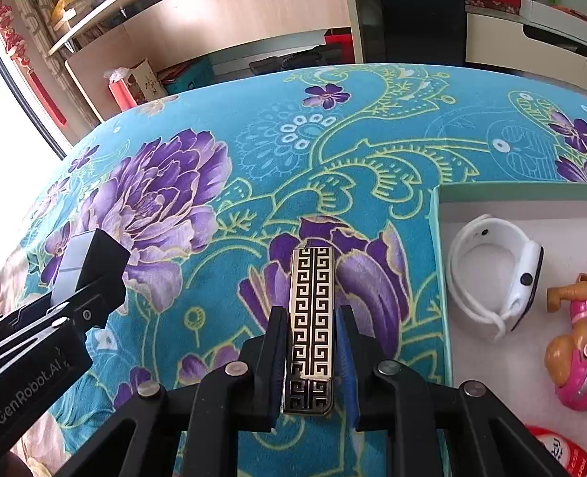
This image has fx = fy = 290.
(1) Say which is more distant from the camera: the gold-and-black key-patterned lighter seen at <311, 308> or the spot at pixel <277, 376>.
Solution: The gold-and-black key-patterned lighter seen at <311, 308> is the farther one.
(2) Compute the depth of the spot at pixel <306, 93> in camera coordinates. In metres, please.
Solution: Estimated at 0.247 metres.
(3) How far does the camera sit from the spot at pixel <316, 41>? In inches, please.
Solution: I'd say 46.8 inches.
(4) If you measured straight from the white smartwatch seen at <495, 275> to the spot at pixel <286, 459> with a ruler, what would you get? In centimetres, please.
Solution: Straight line: 13.6 centimetres.
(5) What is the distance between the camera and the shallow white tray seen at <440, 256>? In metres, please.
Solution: Somewhere near 0.107 metres.
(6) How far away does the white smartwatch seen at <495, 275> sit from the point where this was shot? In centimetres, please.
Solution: It's roughly 12.0 centimetres from the lens.
